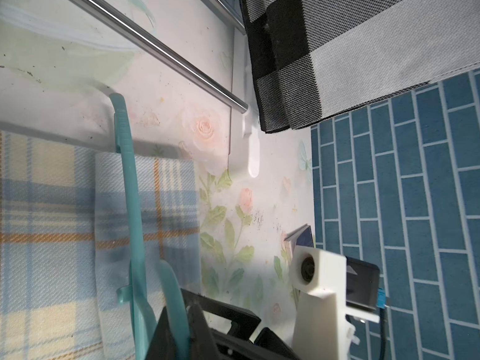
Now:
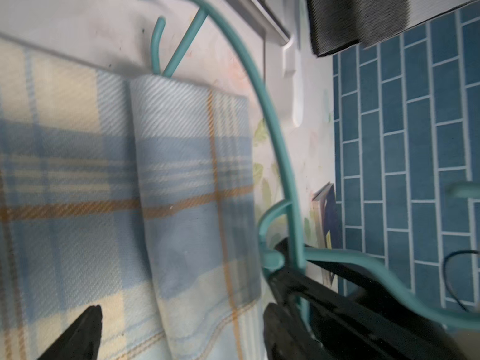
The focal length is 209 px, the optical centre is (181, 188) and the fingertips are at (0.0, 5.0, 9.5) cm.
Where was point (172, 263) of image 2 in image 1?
[111, 284]
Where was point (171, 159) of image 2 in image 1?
[118, 207]
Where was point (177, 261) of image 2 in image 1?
[117, 283]
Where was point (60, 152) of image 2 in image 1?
[43, 199]
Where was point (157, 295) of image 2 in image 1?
[98, 308]
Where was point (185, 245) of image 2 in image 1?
[127, 271]
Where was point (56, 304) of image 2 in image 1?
[24, 303]
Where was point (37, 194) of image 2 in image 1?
[23, 226]
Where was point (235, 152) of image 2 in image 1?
[179, 202]
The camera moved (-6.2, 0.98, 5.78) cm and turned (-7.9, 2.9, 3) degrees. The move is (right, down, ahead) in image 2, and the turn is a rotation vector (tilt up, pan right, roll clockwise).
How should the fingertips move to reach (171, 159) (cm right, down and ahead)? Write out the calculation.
Match in image 1: (118, 207)
Lens distortion: small
Without the rotation = (118, 207) rotated by (7.9, -2.9, -3) degrees = (107, 182)
Disparity in x = 107 − 171 = -64 px
Pixels from centre = 107 − 181 = -74 px
Depth = (focal length × move right − pixels from centre × move ahead) ÷ disparity = (209 × (-6.2) − (-74) × 5.78) ÷ (-64) = (-1295.8 − (-427.72)) ÷ (-64) = -868.08 ÷ (-64) = 13.6 cm
Right of the camera = (x − centre x) × depth ÷ focal length = (171 − 181) × 13.6 ÷ 209 = -0.7 cm
Down from the camera = (y − centre y) × depth ÷ focal length = (159 − 188) × 13.6 ÷ 209 = -1.9 cm
Offset = (right, down, depth) − fingertips = (-0.7, -1.9, 13.6) − (0.0, 5.0, 9.5) = (-0.7, -6.9, 4.1) cm
Between the fingers? no
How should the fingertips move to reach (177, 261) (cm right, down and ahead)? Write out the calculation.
Match in image 1: (117, 283)
Lens distortion: small
Without the rotation = (117, 283) rotated by (7.9, -2.9, -3) degrees = (113, 255)
Disparity in x = 113 − 177 = -64 px
Pixels from centre = 113 − 181 = -68 px
Depth = (focal length × move right − pixels from centre × move ahead) ÷ disparity = (209 × (-6.2) − (-68) × 5.78) ÷ (-64) = (-1295.8 − (-393.04)) ÷ (-64) = -902.76 ÷ (-64) = 14.1 cm
Right of the camera ≈ -0.3 cm
Down from the camera ≈ 4.6 cm
Offset = (right, down, depth) − fingertips = (-0.3, 4.6, 14.1) − (0.0, 5.0, 9.5) = (-0.3, -0.4, 4.6) cm
Between the fingers? no
